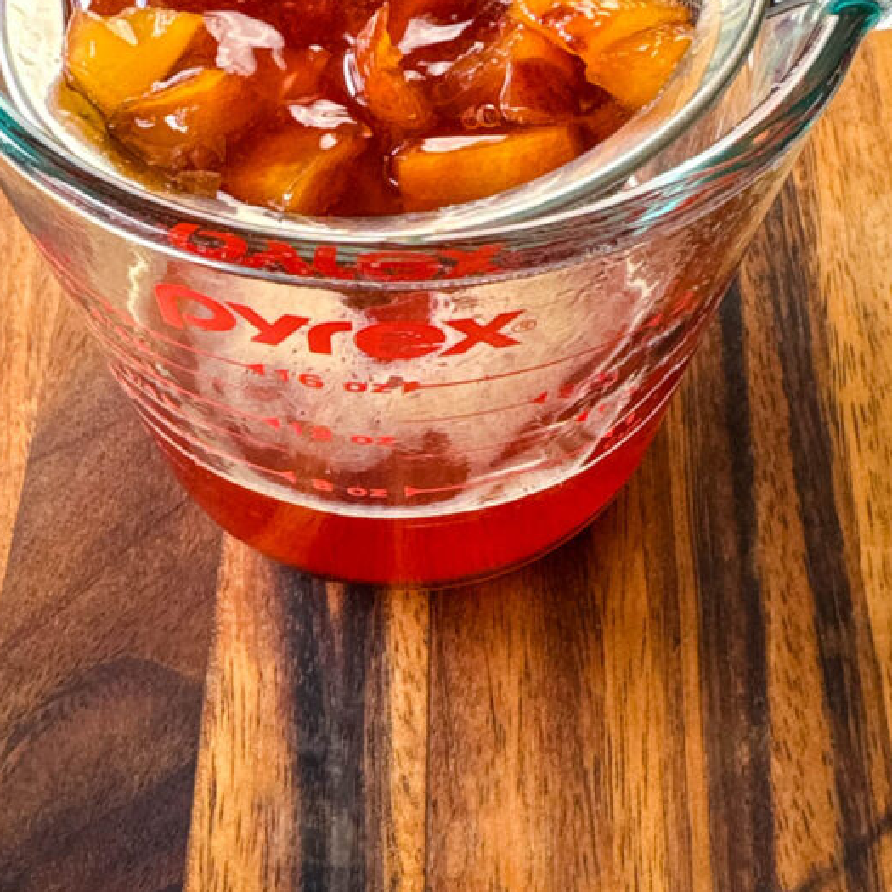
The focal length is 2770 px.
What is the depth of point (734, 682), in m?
0.382
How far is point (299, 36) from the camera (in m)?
0.368
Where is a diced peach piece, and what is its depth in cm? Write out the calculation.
Position in the image: (479, 165)
Edges: (398, 182), (578, 141)
Size in the image = √((578 − 398)² + (182 − 141)²) = 185 px
Actual size ≈ 2.3 cm
Distance from the camera = focal length × actual size ÷ size in the image = 2770 × 2.3 ÷ 185 = 34.4 cm
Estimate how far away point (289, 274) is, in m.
0.326
